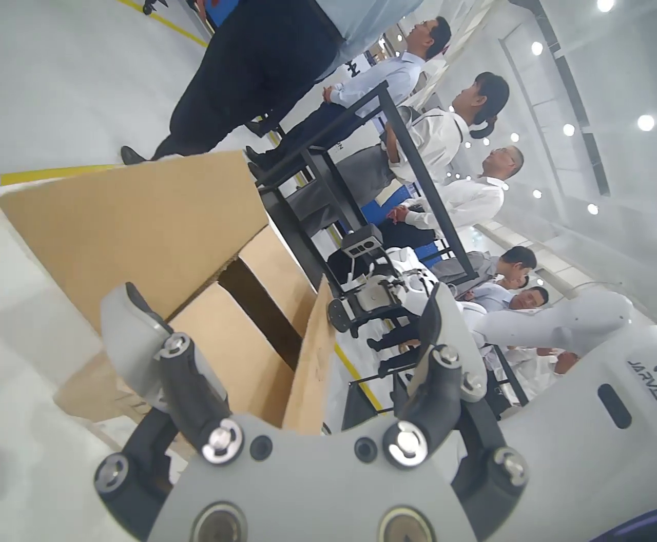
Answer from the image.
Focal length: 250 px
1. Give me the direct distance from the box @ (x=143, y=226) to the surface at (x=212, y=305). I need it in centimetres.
9.1 centimetres
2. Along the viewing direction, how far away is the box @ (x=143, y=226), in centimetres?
It's roughly 18.7 centimetres from the lens.
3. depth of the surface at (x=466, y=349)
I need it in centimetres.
About 9.1 centimetres from the camera.
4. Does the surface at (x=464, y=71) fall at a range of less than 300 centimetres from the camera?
no
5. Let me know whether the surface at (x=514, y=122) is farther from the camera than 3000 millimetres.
yes
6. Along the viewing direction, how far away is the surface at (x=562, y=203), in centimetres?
502.4 centimetres.
